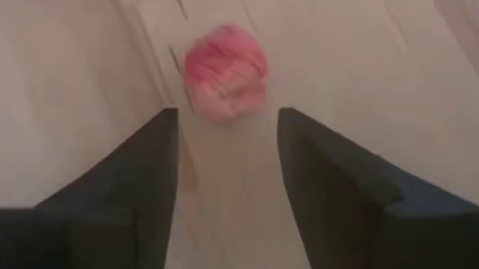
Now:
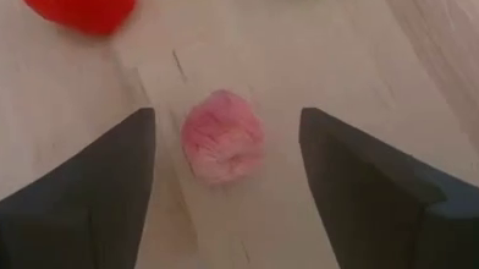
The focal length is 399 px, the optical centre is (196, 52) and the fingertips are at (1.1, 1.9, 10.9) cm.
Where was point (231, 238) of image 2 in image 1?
[233, 175]
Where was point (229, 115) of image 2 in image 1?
[233, 48]
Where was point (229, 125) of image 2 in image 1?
[233, 57]
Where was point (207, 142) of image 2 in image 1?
[209, 74]
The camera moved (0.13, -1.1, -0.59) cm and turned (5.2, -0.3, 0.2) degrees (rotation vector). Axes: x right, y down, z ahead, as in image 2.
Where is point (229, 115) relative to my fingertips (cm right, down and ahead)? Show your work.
In image 1: (233, 48)
Lens distortion: small
Corrected for the turn = (233, 48) rotated by (-5.2, 0.3, -0.2) degrees = (235, 84)
Disparity in y = 84 - 115 = -31 px
Pixels from centre = 84 - 52 = 32 px
Depth = (focal length × move down - pixels from centre × move ahead) / disparity = (399 × (-1.1) - 32 × (-0.59)) / (-31) = (-438.9 - (-18.88)) / (-31) = -420.02 / (-31) = 13.5 cm
Right of the camera = (x - centre x) × depth / focal length = (229 - 196) × 13.5 / 399 = 1.1 cm
Down from the camera = (y - centre y) × depth / focal length = (115 - 52) × 13.5 / 399 = 2.1 cm
Offset = (right, down, depth) - fingertips = (1.1, 2.1, 13.5) - (1.1, 1.9, 10.9) = (0.0, 0.2, 2.6) cm
Would closing now pinch that exact spot? no
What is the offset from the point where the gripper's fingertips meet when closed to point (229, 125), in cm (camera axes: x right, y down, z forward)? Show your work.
In image 1: (233, 57)
Lens distortion: small
Corrected for the turn = (233, 57) rotated by (-5.2, 0.3, -0.2) degrees = (235, 93)
Disparity in y = 93 - 125 = -32 px
Pixels from centre = 93 - 52 = 41 px
Depth = (focal length × move down - pixels from centre × move ahead) / disparity = (399 × (-1.1) - 41 × (-0.59)) / (-32) = (-438.9 - (-24.19)) / (-32) = -414.71 / (-32) = 13.0 cm
Right of the camera = (x - centre x) × depth / focal length = (229 - 196) × 13.0 / 399 = 1.1 cm
Down from the camera = (y - centre y) × depth / focal length = (125 - 52) × 13.0 / 399 = 2.4 cm
Offset = (right, down, depth) - fingertips = (1.1, 2.4, 13.0) - (1.1, 1.9, 10.9) = (0.0, 0.5, 2.1) cm
Would closing now pinch that exact spot? no
